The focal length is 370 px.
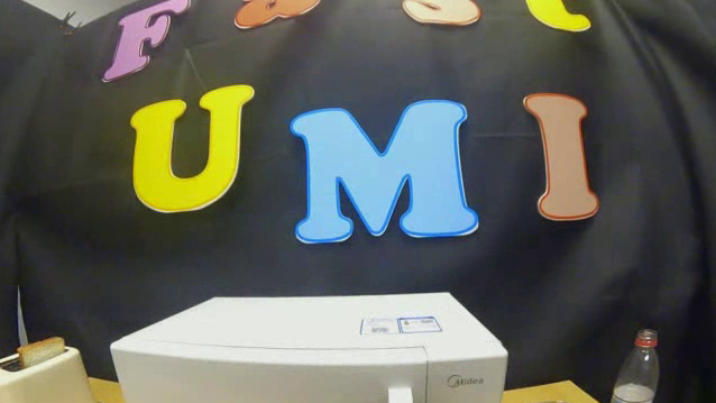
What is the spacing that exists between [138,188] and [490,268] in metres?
0.782

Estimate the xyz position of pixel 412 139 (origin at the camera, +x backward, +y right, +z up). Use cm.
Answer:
(-71.0, 10.5, 14.2)

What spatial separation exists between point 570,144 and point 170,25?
3.523 ft

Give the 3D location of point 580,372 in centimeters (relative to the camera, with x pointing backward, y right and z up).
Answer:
(-57.7, 46.9, -37.3)

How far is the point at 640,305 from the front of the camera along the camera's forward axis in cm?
56.7

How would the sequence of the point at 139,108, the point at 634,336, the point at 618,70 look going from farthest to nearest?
the point at 139,108
the point at 618,70
the point at 634,336

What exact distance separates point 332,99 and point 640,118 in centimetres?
69.0

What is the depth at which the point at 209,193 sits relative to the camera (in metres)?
0.732

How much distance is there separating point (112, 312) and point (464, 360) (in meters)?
0.796

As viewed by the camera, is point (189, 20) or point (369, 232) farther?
point (189, 20)

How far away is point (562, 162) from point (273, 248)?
0.615 metres

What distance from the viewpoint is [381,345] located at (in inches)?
11.76

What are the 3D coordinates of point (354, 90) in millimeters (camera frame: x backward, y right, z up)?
(-740, -7, 269)

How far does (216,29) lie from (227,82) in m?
0.223

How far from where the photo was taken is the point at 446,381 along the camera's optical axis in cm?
26.3

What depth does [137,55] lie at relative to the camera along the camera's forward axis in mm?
832

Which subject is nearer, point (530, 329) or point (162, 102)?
point (530, 329)

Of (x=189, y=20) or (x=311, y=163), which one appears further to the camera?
(x=189, y=20)

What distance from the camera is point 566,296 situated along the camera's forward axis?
61.5 cm

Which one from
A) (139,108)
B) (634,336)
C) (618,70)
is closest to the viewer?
(634,336)

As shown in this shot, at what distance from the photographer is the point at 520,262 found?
0.647 m

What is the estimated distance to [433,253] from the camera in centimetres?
67.5

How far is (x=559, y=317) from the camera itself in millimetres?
609
